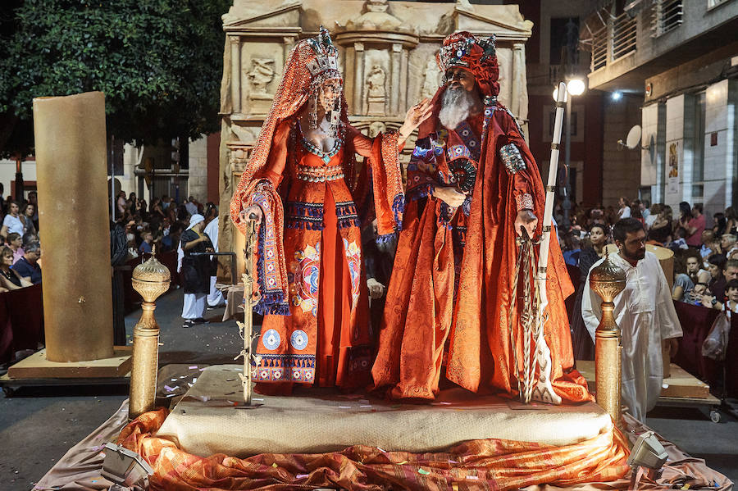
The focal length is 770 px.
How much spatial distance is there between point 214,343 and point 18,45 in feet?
18.3

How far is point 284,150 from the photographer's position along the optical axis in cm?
447

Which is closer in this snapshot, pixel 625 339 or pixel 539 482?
pixel 539 482

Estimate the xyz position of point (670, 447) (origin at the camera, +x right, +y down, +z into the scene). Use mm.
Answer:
(1718, 1150, 4375)

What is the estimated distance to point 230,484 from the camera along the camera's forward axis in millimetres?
3645

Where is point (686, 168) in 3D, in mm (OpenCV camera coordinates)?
(6359, -1543, 15359)

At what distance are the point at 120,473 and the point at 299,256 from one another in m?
1.58

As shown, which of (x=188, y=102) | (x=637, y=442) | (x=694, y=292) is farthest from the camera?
(x=188, y=102)

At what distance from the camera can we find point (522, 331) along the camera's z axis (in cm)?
423

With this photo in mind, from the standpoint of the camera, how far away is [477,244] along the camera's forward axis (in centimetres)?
435

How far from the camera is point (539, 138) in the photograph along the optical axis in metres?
24.5

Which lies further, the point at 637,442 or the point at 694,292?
the point at 694,292

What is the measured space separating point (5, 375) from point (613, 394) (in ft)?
16.1

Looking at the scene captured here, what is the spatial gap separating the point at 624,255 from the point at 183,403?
10.1 feet

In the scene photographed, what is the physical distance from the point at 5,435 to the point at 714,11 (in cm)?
1224

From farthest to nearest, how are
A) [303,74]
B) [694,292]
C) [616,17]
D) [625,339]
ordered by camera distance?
[616,17], [694,292], [625,339], [303,74]

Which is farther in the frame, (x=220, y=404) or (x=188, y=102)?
(x=188, y=102)

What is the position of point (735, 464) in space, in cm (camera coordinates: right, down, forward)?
(232, 139, 486)

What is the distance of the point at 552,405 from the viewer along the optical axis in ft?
13.4

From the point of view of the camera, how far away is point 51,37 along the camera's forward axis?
421 inches

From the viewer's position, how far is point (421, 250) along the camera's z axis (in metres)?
4.40

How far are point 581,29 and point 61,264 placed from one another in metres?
20.2

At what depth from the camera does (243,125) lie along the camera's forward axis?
9.38 meters
